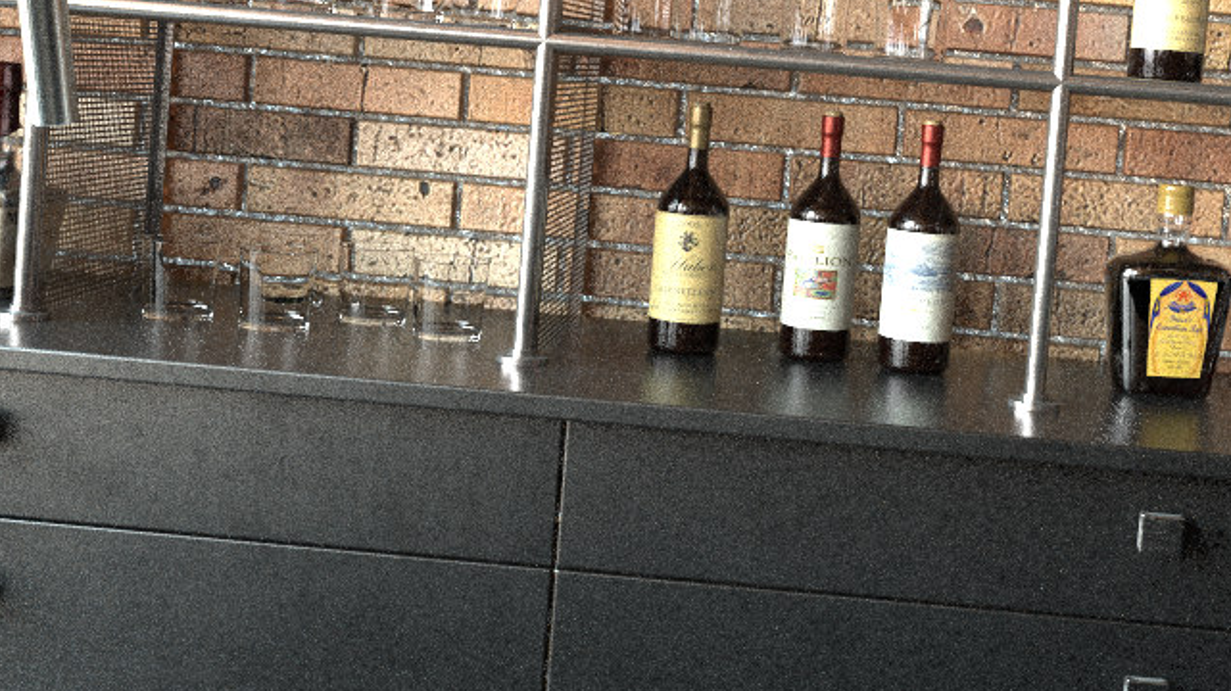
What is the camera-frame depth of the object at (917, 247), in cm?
202.5
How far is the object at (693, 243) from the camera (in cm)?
203.3
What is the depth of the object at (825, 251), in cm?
205.3
